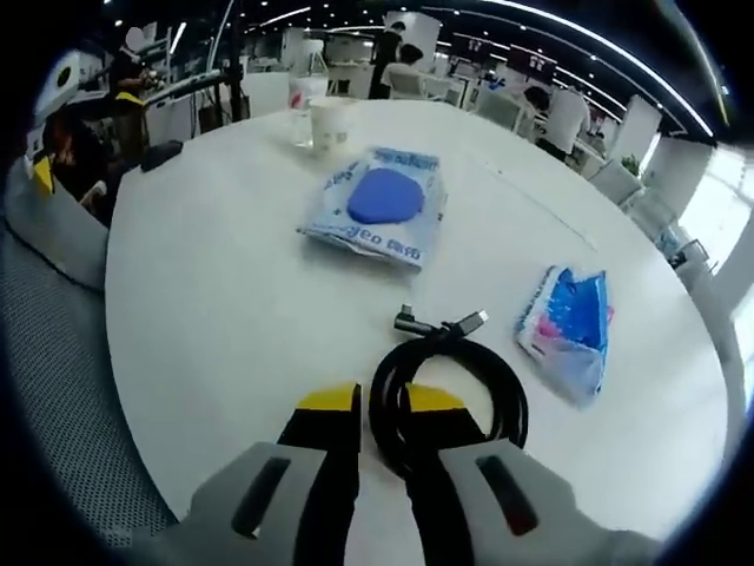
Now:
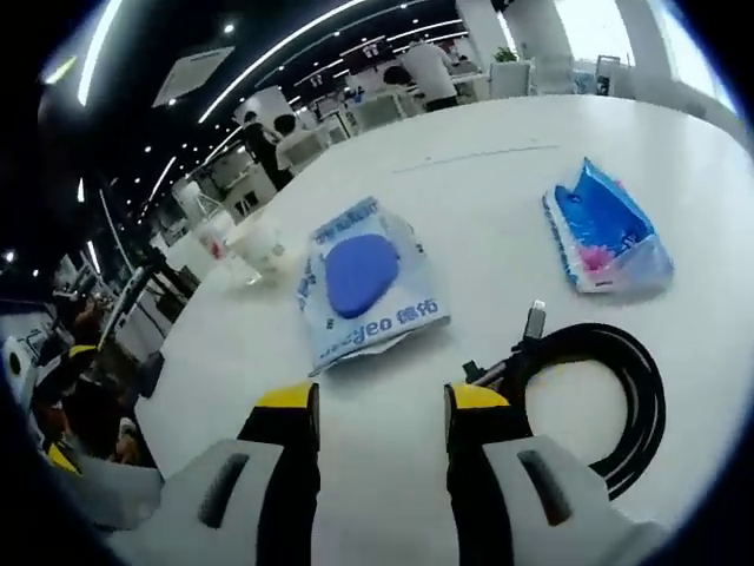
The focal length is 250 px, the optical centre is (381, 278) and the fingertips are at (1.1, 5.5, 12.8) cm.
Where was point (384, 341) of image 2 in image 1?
[367, 249]
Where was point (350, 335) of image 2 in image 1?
[347, 227]
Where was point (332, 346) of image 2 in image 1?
[330, 225]
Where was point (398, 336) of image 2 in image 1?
[378, 253]
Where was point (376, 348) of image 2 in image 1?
[358, 248]
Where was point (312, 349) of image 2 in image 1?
[312, 218]
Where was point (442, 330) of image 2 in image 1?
[409, 276]
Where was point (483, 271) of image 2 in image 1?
[467, 267]
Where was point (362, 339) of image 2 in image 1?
[354, 235]
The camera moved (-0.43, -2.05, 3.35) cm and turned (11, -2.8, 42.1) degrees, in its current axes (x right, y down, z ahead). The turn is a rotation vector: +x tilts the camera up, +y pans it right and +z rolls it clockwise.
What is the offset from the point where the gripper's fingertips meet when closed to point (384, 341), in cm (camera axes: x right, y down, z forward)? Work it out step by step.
Match in image 1: (367, 249)
Lens distortion: small
Without the rotation = (367, 249) rotated by (-11, 2.8, -42.1) degrees = (379, 306)
Parallax in y = 306 - 341 = -35 px
Pixels from centre = 306 - 278 = 28 px
Depth = (focal length * move down - pixels from centre * move ahead) / parallax = (250 * (-2.05) - 28 * 3.35) / (-35) = (-512.5 - 93.8) / (-35) = -606.3 / (-35) = 17.3 cm
Right of the camera: about 0.3 cm
Down from the camera: about 4.5 cm
Offset = (right, down, depth) - fingertips = (0.3, 4.5, 17.3) - (1.1, 5.5, 12.8) = (-0.8, -1.0, 4.5) cm
Is that point where the fingertips would close? no
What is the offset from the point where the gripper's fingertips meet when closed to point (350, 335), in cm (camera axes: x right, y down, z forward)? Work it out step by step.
Match in image 1: (347, 227)
Lens distortion: small
Without the rotation = (347, 227) rotated by (-11, 2.8, -42.1) degrees = (350, 303)
Parallax in y = 303 - 335 = -32 px
Pixels from centre = 303 - 278 = 25 px
Depth = (focal length * move down - pixels from centre * move ahead) / parallax = (250 * (-2.05) - 25 * 3.35) / (-32) = (-512.5 - 83.75) / (-32) = -596.25 / (-32) = 18.6 cm
Right of the camera = (x - centre x) * depth / focal length = (350 - 381) * 18.6 / 250 = -2.3 cm
Down from the camera = (y - centre y) * depth / focal length = (335 - 278) * 18.6 / 250 = 4.2 cm
Offset = (right, down, depth) - fingertips = (-2.3, 4.2, 18.6) - (1.1, 5.5, 12.8) = (-3.4, -1.3, 5.8) cm
Is that point where the fingertips would close? no
